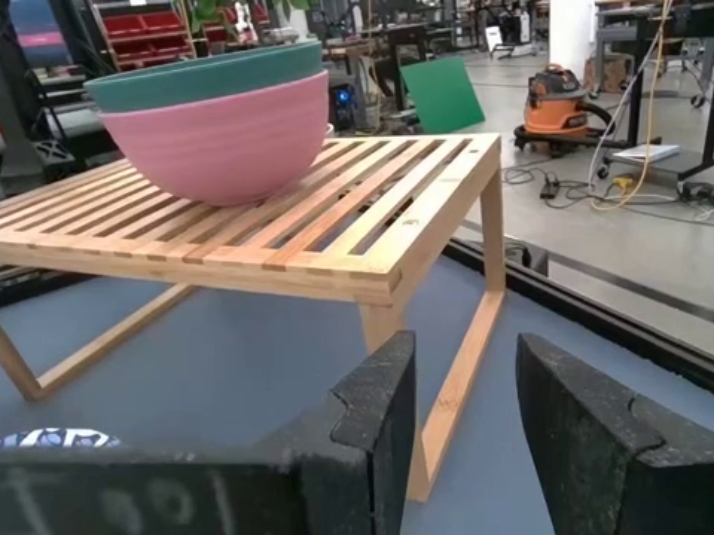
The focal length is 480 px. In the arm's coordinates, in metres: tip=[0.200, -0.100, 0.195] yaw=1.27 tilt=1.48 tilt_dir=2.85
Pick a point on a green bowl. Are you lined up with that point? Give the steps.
Green bowl: at (183, 82)
Spot straight below the gripper: below the image
Offset right in the image ≈ -0.139 m
Offset up in the image ≈ 0.198 m
Image right, in the arm's axes = (cos(yaw), sin(yaw)) = (cos(1.27), sin(1.27)) = (0.296, 0.955)
Image up, in the arm's axes = (-sin(yaw), cos(yaw)) = (-0.955, 0.296)
Move = offset right × image right + offset up × image up = -0.139 × (0.296, 0.955) + 0.198 × (-0.955, 0.296) = (-0.230, -0.074) m
Target = tip + move = (0.200, -0.100) + (-0.230, -0.074) = (-0.030, -0.174) m
Length of the move = √((-0.230)² + (-0.074)²) = 0.242 m
Lined up (within 0.02 m)? 0.242 ≥ 0.02, so no
